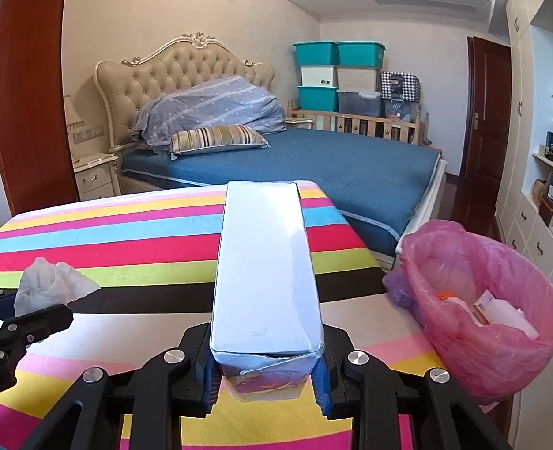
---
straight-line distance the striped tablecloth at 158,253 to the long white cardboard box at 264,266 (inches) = 10.9
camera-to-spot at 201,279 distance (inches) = 11.1
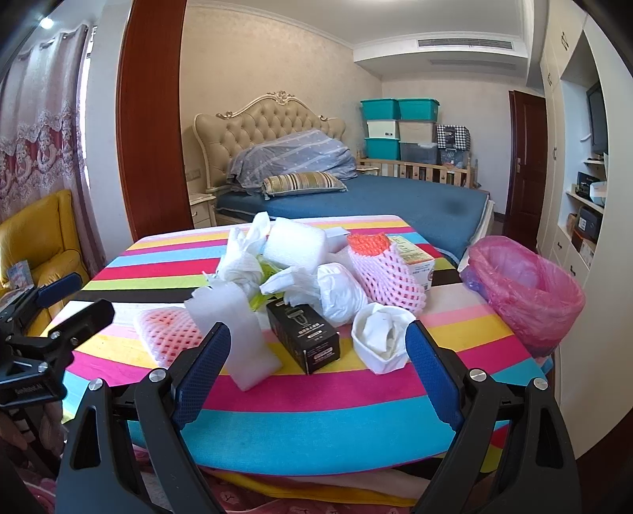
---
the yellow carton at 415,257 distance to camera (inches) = 12.4
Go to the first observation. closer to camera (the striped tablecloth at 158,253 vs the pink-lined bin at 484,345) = pink-lined bin
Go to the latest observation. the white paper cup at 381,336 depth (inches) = 8.8
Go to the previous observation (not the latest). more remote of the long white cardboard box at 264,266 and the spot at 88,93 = spot at 88,93
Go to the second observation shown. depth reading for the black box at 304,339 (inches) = 8.4
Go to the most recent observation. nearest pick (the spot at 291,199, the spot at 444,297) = spot at 444,297
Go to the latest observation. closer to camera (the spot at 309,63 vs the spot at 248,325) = spot at 248,325
